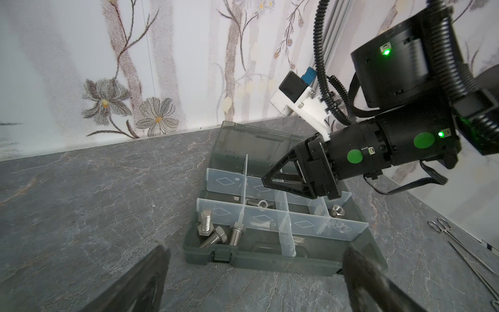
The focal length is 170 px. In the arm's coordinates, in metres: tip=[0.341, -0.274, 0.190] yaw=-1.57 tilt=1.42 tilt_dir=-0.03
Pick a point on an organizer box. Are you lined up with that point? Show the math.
Organizer box: pixel (269, 260)
Going straight down, the gripper lands: below the image
Gap right in the image ≈ 0.051 m
Gap up in the image ≈ 0.064 m
Image right, in the arm's axes = (cos(yaw), sin(yaw)) = (cos(-1.57), sin(-1.57)) = (0.001, -1.000)
Image up, in the arm's axes = (-sin(yaw), cos(yaw)) = (1.000, 0.001)
Move = gap right × image right + gap up × image up = 0.051 × (0.001, -1.000) + 0.064 × (1.000, 0.001) = (0.064, -0.051) m
Target = tip + move = (0.341, -0.274) + (0.064, -0.051) = (0.405, -0.325) m
Length of the move = √(0.064² + (-0.051)²) = 0.082 m
Lined up (within 0.02 m)? 0.082 ≥ 0.02, so no
